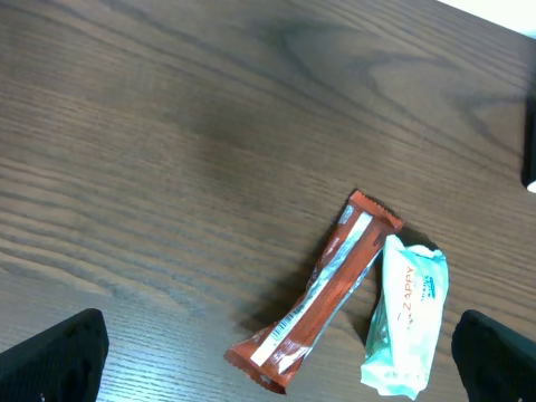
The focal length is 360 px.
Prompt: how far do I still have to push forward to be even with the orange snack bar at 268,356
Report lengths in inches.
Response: 4.3 in

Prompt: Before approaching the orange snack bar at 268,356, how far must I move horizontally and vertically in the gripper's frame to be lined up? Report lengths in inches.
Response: left: 0.3 in, then down: 5.4 in

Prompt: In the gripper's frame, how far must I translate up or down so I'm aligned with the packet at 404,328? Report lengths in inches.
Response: down: 5.0 in

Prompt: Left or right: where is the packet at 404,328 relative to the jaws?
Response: right

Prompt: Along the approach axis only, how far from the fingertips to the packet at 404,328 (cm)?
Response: 12.6 cm

